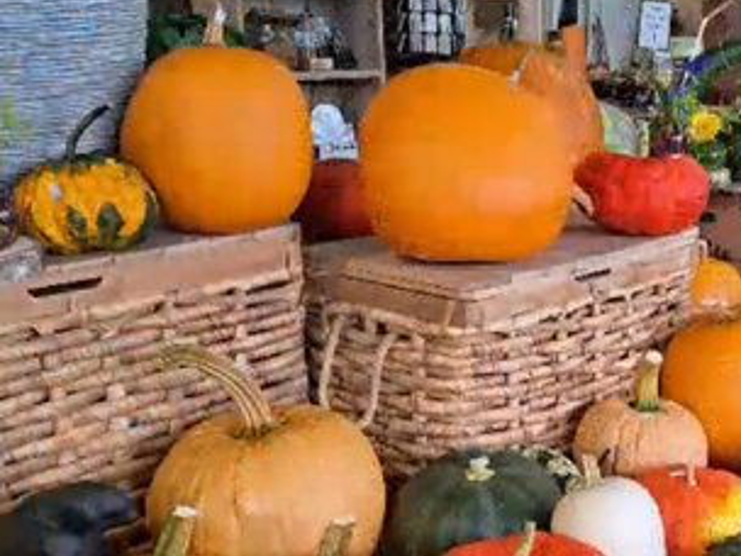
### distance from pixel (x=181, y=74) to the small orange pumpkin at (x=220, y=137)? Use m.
Approximately 0.08 m

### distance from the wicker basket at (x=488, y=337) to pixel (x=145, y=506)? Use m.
Approximately 0.40 m

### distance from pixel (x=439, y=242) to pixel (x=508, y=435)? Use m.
Approximately 0.23 m

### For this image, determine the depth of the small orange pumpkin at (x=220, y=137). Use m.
Approximately 1.84 m

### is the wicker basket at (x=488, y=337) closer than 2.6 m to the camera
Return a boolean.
True

